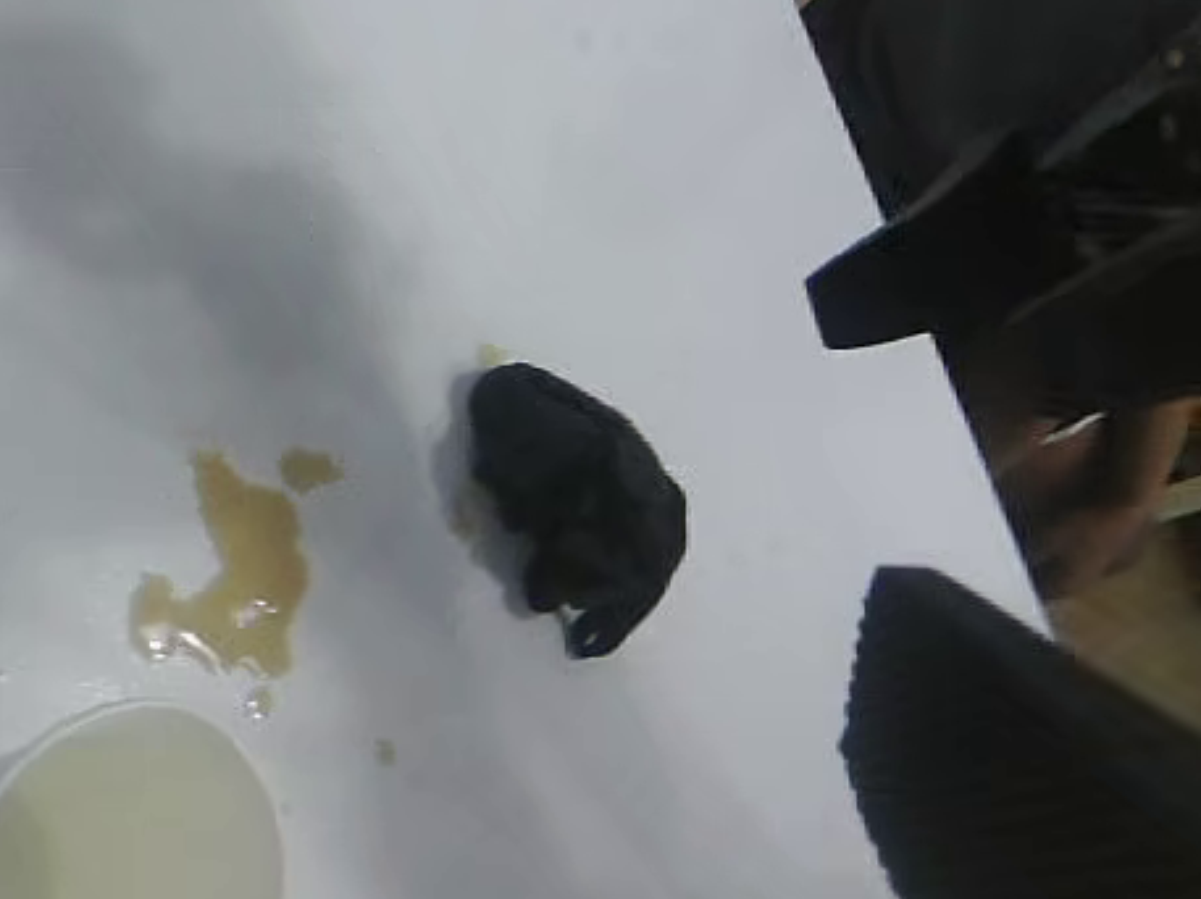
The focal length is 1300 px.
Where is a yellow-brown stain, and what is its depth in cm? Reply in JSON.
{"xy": [235, 624], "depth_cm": 36.5}
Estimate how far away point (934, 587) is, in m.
0.11
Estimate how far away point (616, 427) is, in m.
0.44
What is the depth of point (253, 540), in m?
0.38
